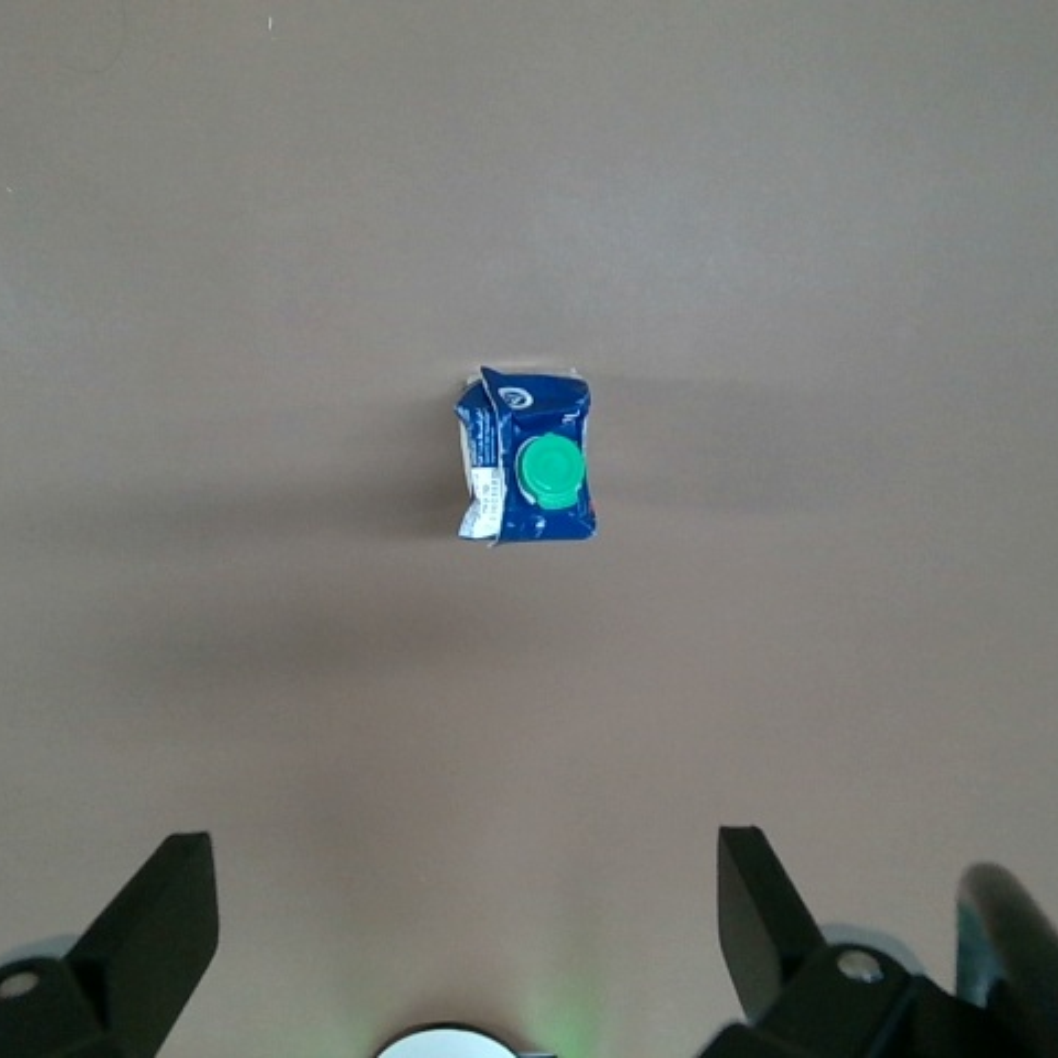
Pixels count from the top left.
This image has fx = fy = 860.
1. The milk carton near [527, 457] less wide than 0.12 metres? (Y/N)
Y.
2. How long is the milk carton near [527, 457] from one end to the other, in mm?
It measures roughly 83 millimetres.
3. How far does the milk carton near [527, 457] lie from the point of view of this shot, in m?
The milk carton near [527, 457] sits about 0.397 metres away.
